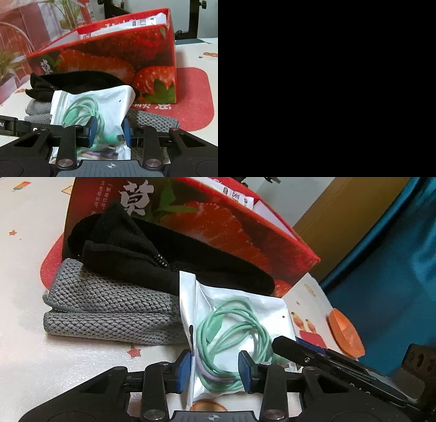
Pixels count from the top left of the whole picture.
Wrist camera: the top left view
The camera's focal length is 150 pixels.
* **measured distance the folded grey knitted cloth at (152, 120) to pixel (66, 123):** 0.105 m
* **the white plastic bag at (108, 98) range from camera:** 0.173 m
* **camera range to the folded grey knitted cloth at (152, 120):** 0.168 m
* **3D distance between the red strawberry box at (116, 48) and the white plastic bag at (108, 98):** 0.077 m
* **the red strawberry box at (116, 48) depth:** 0.207 m
